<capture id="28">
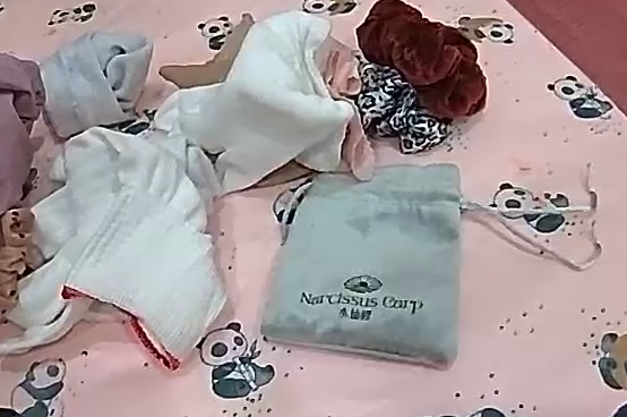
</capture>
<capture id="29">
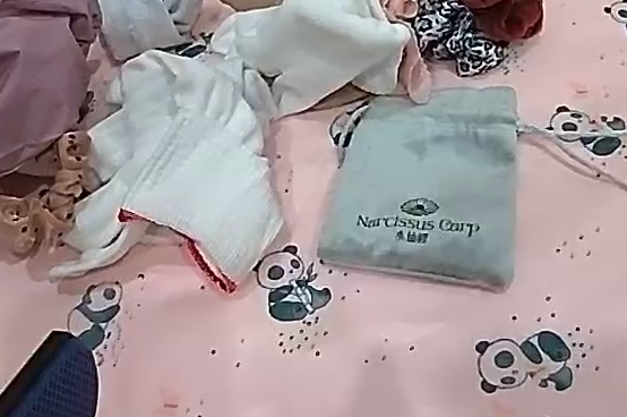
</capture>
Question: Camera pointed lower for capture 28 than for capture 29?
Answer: No

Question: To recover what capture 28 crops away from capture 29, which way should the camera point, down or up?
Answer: Down

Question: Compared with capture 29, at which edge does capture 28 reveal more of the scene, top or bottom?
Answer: Top

